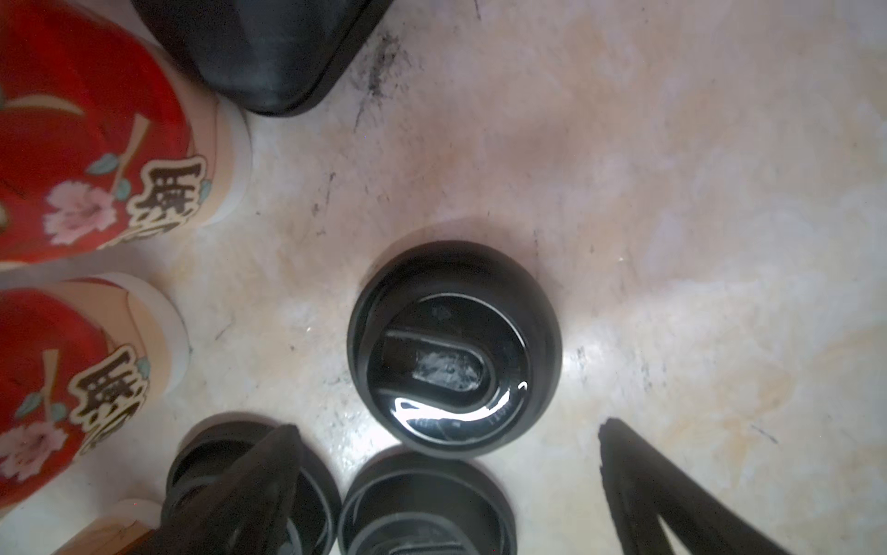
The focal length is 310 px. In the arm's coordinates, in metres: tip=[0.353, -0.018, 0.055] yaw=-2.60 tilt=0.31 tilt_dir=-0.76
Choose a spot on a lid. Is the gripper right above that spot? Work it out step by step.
Lid: at (454, 334)
Where the gripper would land: (454, 399)
Offset right in the image ≈ 0.000 m
Offset up in the image ≈ 0.026 m
Image right, in the arm's axes = (cos(yaw), sin(yaw)) = (cos(-2.60), sin(-2.60)) = (-0.857, -0.516)
Image up, in the arm's axes = (-sin(yaw), cos(yaw)) = (0.516, -0.857)
Move = offset right × image right + offset up × image up = 0.000 × (-0.857, -0.516) + 0.026 × (0.516, -0.857) = (0.013, -0.022) m
Goal = tip + move = (0.353, -0.018) + (0.013, -0.022) = (0.366, -0.040) m
Length of the move = √(0.013² + (-0.022)²) = 0.026 m
Lined up (within 0.02 m)? 0.026 ≥ 0.02, so no
